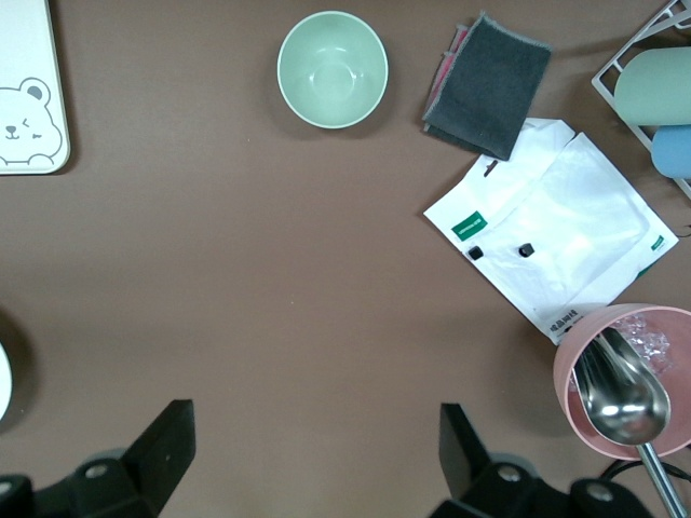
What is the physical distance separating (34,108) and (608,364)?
0.759 m

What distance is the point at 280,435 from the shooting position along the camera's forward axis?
589 mm

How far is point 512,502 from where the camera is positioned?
94 millimetres

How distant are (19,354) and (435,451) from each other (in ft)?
1.930

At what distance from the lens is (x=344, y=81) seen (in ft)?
1.603

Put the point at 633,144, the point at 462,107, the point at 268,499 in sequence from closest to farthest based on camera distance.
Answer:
the point at 462,107 → the point at 633,144 → the point at 268,499

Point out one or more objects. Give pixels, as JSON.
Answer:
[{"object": "pink cup", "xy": [677, 386]}]

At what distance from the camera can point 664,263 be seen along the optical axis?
1.803 feet

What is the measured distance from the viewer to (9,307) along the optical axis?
542 millimetres

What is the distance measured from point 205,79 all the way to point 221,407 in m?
0.428

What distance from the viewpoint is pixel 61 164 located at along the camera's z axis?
50.1 centimetres

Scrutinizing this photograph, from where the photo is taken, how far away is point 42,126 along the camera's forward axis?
0.494 meters

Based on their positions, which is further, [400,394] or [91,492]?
[400,394]

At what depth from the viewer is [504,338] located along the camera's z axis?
0.567 metres

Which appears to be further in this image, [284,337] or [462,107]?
[284,337]

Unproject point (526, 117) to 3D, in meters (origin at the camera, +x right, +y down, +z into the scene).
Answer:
(0.211, -0.171, 0.493)

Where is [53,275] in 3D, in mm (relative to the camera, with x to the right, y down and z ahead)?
(-381, 19, 535)

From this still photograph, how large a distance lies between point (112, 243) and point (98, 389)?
8.15 inches
